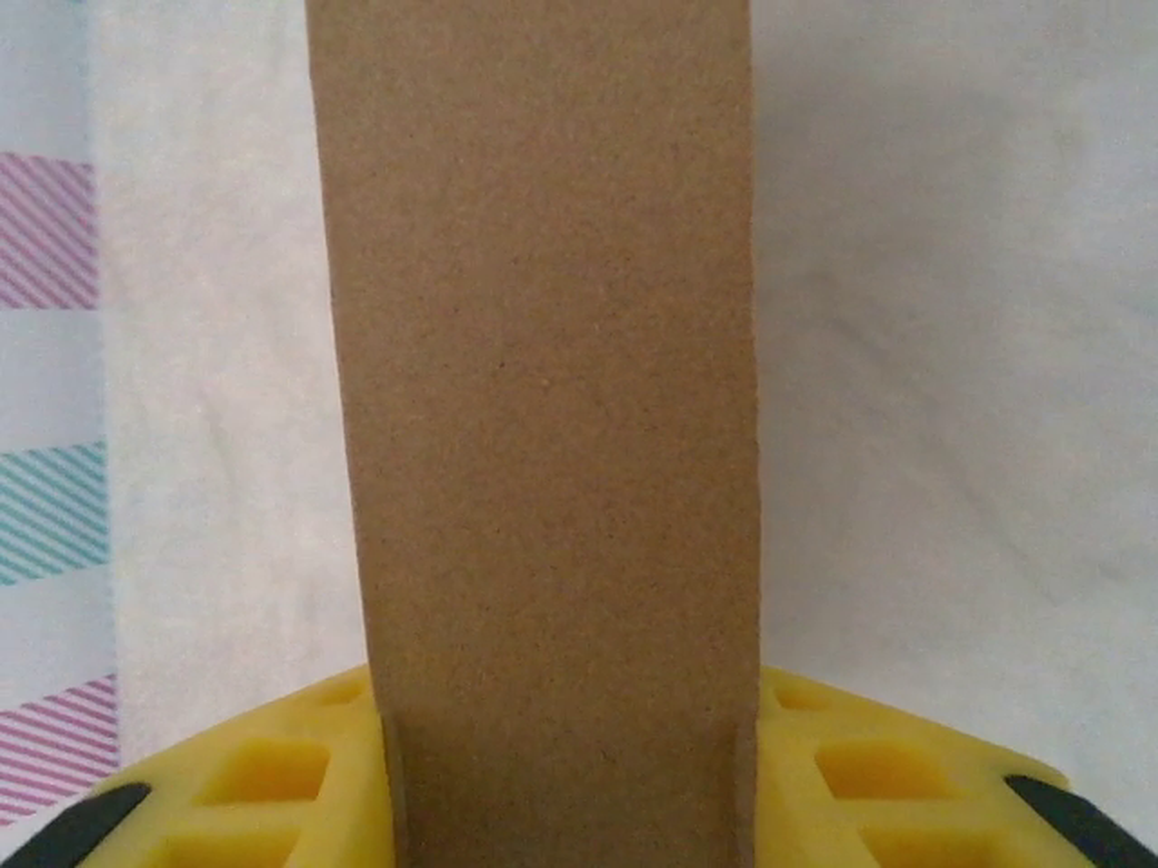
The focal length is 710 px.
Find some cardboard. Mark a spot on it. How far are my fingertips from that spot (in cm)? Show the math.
Where the fingertips would meet: pixel (574, 705), depth: about 9.3 cm
Cardboard: pixel (536, 161), depth: about 6.6 cm
Ahead = object depth - fingertip depth = 6.6 - 9.3 = -2.7 cm
Right of the fingertips: about -0.4 cm
Down from the fingertips: about -6.1 cm
Distance = sqrt(ahead^2 + right^2 + down^2) = sqrt((-2.7)^2 + (-0.4)^2 + (-6.1)^2) = 6.7 cm
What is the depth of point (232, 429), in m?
0.347
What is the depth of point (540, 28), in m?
0.064
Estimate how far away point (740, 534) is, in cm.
6.9
